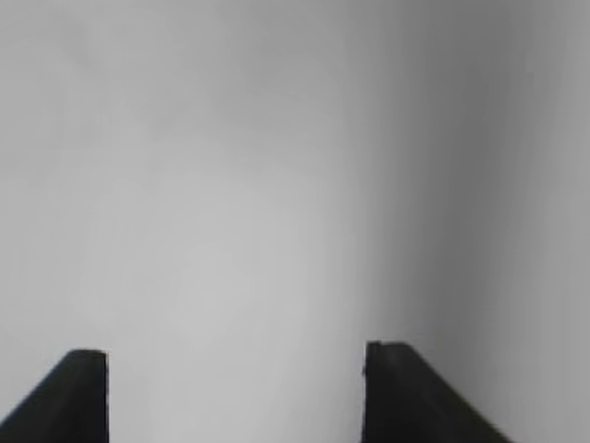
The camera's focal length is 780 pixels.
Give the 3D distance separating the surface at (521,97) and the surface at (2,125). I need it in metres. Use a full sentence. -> Going straight from the surface at (521,97) to the surface at (2,125) covers 0.203 m.
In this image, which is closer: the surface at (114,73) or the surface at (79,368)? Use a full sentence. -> The nearer to the camera, of the surface at (114,73) and the surface at (79,368), is the surface at (79,368).
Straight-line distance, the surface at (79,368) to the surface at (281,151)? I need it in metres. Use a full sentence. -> The surface at (79,368) and the surface at (281,151) are 0.212 m apart.
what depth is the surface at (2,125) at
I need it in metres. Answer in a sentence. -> The distance from the camera to the surface at (2,125) comes out to 0.311 m.
